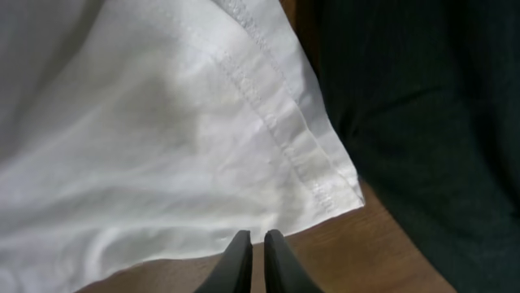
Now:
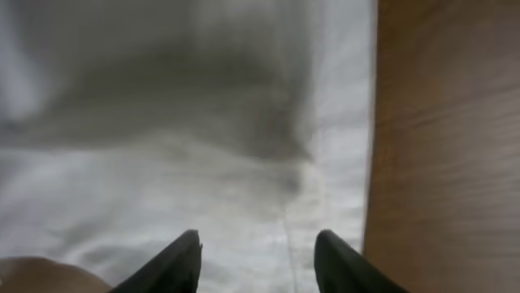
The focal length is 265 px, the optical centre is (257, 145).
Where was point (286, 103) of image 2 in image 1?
[164, 118]
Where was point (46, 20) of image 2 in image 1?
out of view
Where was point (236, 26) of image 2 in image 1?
[113, 75]
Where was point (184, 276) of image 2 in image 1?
on the gripper
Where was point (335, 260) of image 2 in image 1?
on the gripper
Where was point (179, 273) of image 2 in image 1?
on the gripper
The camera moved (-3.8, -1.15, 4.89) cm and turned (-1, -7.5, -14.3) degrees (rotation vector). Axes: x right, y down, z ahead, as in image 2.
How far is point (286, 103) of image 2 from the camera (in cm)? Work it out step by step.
In image 1: (164, 118)
Lens distortion: small
Corrected for the turn = (164, 118) rotated by (1, 7.5, 14.3) degrees = (211, 97)
Shift in x = 211 - 286 = -75 px
Pixels from centre = 211 - 257 = -46 px
Depth = (focal length * move right - pixels from centre * move ahead) / shift = (265 * (-3.8) - (-46) * 4.89) / (-75) = (-1007 - (-224.94)) / (-75) = -782.06 / (-75) = 10.4 cm
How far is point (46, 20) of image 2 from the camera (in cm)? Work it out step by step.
In image 1: out of view, so can't triangulate
Depth by eye ~ 12.3 cm
